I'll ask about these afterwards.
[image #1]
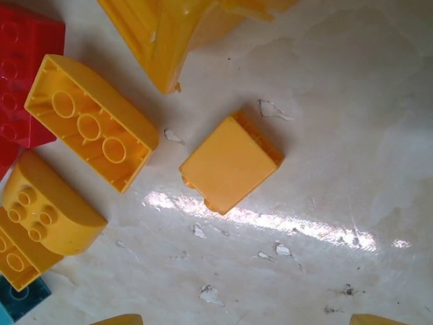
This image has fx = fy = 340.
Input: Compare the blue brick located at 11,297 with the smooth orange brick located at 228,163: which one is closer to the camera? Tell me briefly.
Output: The smooth orange brick is closer.
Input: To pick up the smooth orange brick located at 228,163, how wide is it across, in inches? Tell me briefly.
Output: roughly 1.6 inches
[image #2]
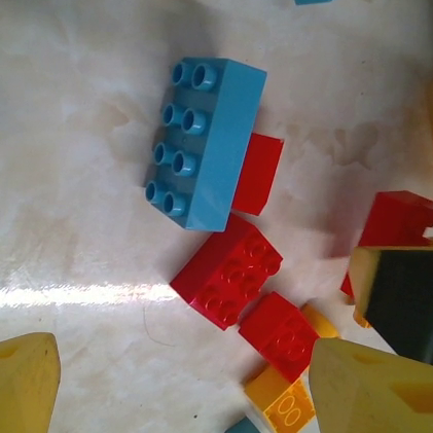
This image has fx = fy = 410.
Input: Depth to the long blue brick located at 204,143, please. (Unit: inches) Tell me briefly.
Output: 5.8 inches.
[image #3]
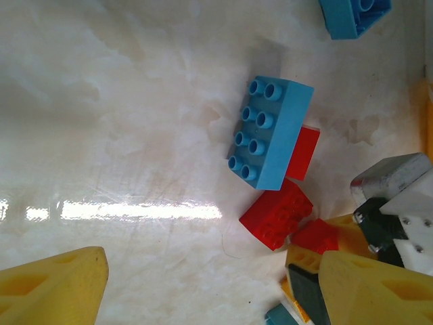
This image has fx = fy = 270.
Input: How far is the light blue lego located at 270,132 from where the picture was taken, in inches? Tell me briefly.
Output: Looks like 5.8 inches.
